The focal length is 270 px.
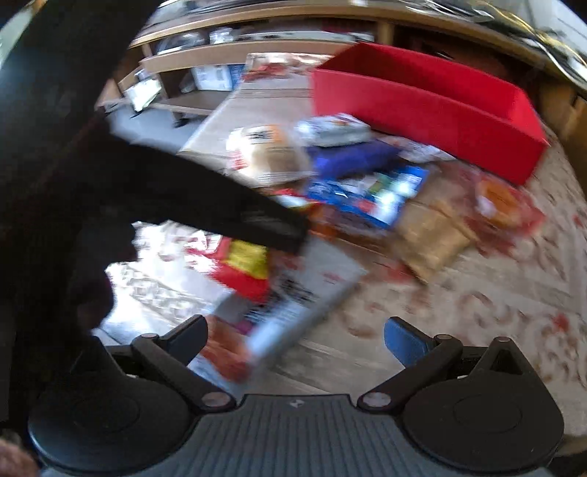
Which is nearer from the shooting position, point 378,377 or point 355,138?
point 378,377

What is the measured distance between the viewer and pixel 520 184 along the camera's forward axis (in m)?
0.229

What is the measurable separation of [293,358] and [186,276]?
0.112 metres

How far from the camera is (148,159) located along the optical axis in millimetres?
65

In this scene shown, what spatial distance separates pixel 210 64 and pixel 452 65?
53.8 centimetres

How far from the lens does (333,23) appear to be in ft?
1.373

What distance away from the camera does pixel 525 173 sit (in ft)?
0.701

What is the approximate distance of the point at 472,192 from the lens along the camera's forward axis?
23.8 cm

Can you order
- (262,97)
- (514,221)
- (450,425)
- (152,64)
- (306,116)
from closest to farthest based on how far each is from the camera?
(450,425) < (514,221) < (306,116) < (262,97) < (152,64)

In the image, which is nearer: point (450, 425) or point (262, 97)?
point (450, 425)

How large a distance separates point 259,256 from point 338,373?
9.5 cm

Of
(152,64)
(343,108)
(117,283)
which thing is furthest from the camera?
(152,64)

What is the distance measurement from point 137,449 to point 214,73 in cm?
86.6

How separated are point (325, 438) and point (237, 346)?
147 millimetres

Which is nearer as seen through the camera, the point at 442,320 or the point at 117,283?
the point at 442,320

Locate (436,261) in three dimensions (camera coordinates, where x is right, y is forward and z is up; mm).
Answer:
(111, 198, -5)

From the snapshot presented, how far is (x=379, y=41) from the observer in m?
0.383

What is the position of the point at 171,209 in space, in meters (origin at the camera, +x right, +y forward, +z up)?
(-0.036, 0.072, 0.013)

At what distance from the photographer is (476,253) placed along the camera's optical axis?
0.671 feet

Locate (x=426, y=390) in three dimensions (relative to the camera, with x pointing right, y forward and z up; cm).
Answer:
(3.2, 5.5, -3.3)

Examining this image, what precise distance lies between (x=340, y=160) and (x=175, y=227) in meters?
0.165

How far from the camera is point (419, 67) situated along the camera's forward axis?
32.5cm

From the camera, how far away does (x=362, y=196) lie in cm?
20.3
